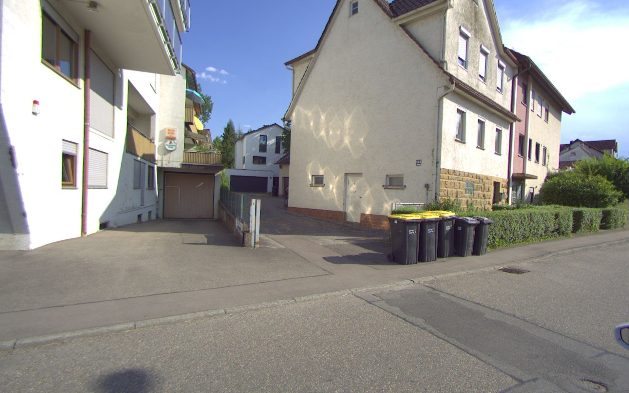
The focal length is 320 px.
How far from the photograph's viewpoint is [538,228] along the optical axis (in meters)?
11.0

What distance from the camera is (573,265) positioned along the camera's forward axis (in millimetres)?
7446

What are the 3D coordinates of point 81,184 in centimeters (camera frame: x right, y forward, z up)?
(-661, 906, 38)

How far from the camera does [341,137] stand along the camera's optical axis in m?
14.1

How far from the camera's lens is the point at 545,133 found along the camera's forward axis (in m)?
22.0

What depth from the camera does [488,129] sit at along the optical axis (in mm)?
14320

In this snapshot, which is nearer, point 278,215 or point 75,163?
point 75,163

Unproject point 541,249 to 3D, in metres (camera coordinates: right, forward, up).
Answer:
(6.17, 8.87, -1.34)

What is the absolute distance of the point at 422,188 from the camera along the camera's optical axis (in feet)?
37.5

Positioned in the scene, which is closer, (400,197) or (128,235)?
(128,235)

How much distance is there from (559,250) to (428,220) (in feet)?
15.1

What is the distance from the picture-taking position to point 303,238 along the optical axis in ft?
33.1

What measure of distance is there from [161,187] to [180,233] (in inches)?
522

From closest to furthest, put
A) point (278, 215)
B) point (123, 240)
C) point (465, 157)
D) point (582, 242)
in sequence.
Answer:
1. point (123, 240)
2. point (582, 242)
3. point (465, 157)
4. point (278, 215)

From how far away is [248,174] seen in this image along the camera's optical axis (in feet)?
143

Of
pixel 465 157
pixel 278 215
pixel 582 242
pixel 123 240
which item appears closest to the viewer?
pixel 123 240

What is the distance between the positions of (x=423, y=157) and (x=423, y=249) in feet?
15.7

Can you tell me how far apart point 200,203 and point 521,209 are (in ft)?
62.8

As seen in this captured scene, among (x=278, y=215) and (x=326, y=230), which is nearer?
(x=326, y=230)

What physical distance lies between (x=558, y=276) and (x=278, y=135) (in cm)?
3808

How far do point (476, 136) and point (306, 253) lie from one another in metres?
10.1

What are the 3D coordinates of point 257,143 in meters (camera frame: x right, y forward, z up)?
(-8.47, 46.34, 7.61)

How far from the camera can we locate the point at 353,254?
8.08m
